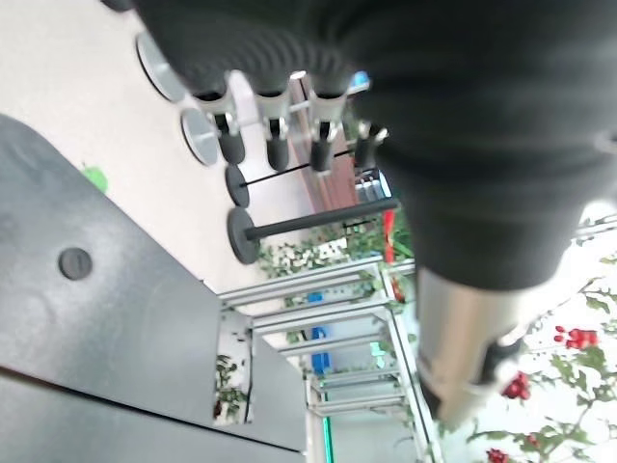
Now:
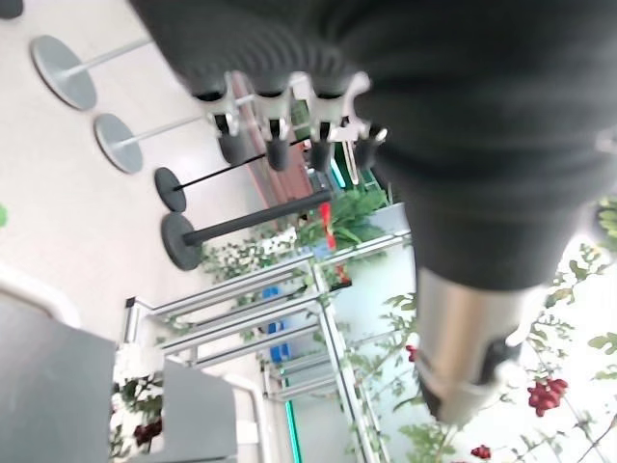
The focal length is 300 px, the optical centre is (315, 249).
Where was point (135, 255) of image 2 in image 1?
[204, 241]
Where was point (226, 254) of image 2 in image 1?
[281, 253]
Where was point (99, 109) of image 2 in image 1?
[186, 103]
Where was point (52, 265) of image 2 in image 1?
hidden
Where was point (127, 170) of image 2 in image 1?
[205, 162]
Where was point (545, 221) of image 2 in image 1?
on the gripper
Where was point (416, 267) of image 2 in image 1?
on the gripper
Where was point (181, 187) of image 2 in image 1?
[246, 184]
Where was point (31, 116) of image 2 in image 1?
[131, 99]
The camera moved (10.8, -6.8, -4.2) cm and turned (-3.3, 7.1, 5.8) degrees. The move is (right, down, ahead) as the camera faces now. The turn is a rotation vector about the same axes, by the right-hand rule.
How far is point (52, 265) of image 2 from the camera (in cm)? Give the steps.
Same point in image 1: hidden, so can't triangulate
Depth by eye ≈ 82.1 cm
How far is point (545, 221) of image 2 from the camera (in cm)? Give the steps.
Same point in image 1: it moves with the camera, so can't triangulate
Depth by eye ≈ 6.3 cm
